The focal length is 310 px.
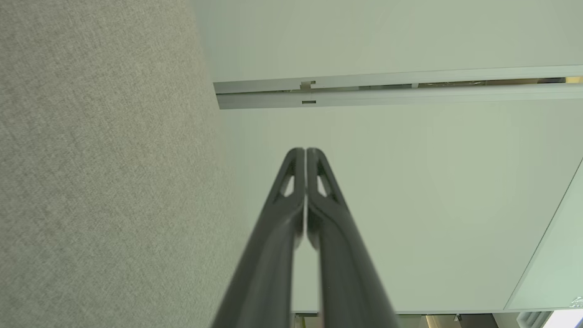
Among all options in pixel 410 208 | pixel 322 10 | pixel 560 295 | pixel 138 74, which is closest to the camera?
pixel 138 74

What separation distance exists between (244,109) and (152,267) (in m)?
0.570

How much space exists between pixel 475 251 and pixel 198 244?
1024 mm

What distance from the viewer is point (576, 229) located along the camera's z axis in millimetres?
930

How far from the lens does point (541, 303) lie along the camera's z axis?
113.8cm

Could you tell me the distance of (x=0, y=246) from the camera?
141mm

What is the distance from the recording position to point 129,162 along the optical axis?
0.751 feet

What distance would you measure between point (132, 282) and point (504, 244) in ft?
3.777

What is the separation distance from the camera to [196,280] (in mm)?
345

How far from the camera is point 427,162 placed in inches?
32.96

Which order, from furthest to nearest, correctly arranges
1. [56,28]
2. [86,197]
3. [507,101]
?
[507,101] > [86,197] > [56,28]

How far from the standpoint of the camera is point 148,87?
0.251 m

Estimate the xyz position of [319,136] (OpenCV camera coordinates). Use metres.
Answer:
(0.076, -0.075, 0.813)

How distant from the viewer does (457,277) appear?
3.666 feet

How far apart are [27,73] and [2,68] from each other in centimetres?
1.2

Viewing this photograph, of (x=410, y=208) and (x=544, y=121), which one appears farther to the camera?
(x=410, y=208)

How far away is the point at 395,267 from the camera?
1.112m

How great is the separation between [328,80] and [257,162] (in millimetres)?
316

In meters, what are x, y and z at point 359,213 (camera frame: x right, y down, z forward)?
(0.215, 0.152, 0.958)

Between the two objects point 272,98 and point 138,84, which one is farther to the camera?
point 272,98

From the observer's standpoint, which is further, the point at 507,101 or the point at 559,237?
the point at 559,237

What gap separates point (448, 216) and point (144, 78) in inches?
37.79

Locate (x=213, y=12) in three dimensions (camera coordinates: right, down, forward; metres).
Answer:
(-0.171, -0.334, 0.641)
